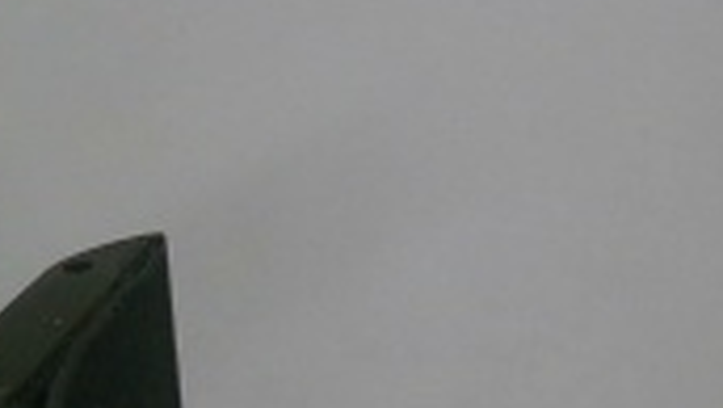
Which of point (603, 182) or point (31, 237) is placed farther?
point (603, 182)

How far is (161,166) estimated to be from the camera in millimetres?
235

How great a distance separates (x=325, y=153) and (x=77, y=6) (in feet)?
0.250

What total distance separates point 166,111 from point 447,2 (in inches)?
3.65

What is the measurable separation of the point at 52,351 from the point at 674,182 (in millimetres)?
223

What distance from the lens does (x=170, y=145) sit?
0.238m

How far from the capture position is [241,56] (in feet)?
0.836

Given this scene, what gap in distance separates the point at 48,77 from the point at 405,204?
96 mm

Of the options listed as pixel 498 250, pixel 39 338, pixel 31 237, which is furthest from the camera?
pixel 498 250

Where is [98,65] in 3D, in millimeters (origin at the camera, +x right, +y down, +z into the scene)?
(-67, -35, 244)

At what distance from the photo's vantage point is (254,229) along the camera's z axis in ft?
0.759

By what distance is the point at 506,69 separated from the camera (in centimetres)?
27.2

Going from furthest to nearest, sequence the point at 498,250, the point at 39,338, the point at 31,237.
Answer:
1. the point at 498,250
2. the point at 31,237
3. the point at 39,338

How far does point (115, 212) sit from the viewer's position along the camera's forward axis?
22.6 centimetres

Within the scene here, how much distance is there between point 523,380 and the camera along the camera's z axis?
22.7 cm

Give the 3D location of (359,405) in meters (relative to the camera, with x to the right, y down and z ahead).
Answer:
(0.000, 0.048, 0.216)

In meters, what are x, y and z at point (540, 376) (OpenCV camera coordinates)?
(0.046, 0.044, 0.228)

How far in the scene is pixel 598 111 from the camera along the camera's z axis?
273mm

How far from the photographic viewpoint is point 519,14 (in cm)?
28.3

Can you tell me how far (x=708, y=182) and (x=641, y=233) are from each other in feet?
0.103

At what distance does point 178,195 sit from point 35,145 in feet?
0.119

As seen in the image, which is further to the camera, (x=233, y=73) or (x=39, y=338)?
(x=233, y=73)

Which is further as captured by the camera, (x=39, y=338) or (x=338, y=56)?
(x=338, y=56)
